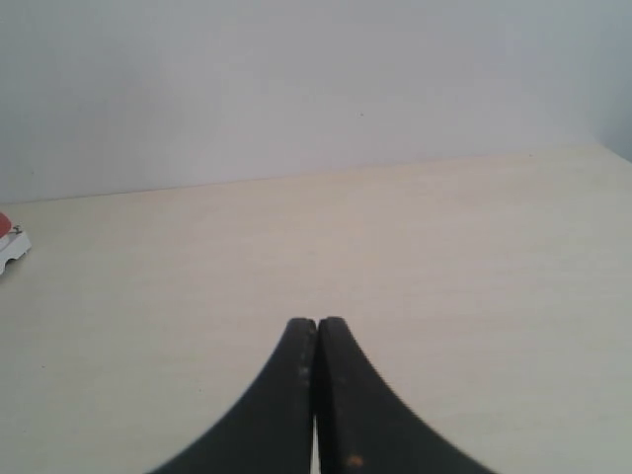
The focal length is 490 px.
Question: In this picture, how far from the camera is the point at (390, 340)?
Options: 0.394 meters | 0.196 meters
Answer: 0.394 meters

Question: Between the point at (597, 397) and the point at (75, 417), how far is it?
Options: 0.365 meters | 0.178 meters
Answer: 0.365 meters

Question: Can you tell how far the point at (75, 417) is from the camera?
Options: 0.355 meters | 0.560 meters | 0.884 meters
Answer: 0.355 meters

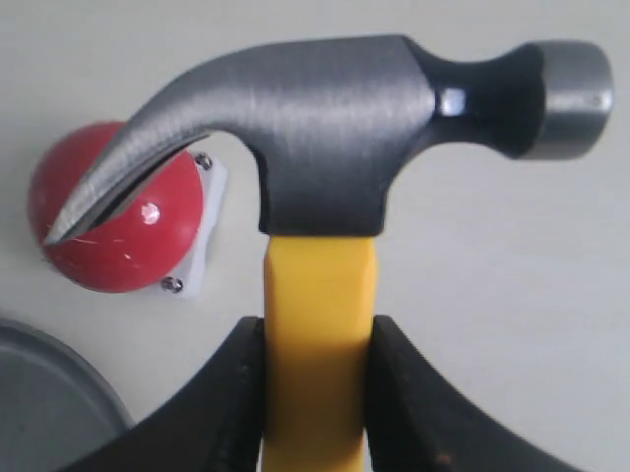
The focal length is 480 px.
Question: In this picture, how far from the camera is the point at (124, 265)?
Options: 0.254 meters | 0.143 meters
Answer: 0.254 meters

Question: Between the point at (124, 265) and the point at (437, 341), how far is it?
Options: 0.176 meters | 0.088 meters
Answer: 0.176 meters

Question: Can you tell how far the point at (84, 195) is from the camera?
Options: 0.056 meters | 0.100 meters
Answer: 0.100 meters

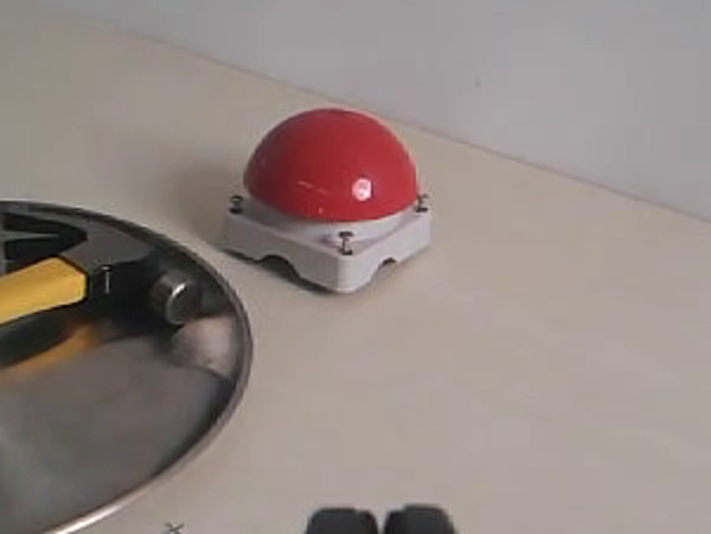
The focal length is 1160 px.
Question: In this picture, how far from the camera is the point at (672, 220)?
Options: 1.489 meters | 0.697 meters | 0.327 meters
Answer: 0.697 meters

Question: Between the point at (653, 102) and the point at (622, 272), how far is it?
Options: 0.114 meters | 0.065 meters
Answer: 0.114 meters

Question: Can you tell how far the point at (653, 102) is from the camera?
Options: 0.688 meters | 0.317 meters
Answer: 0.688 meters

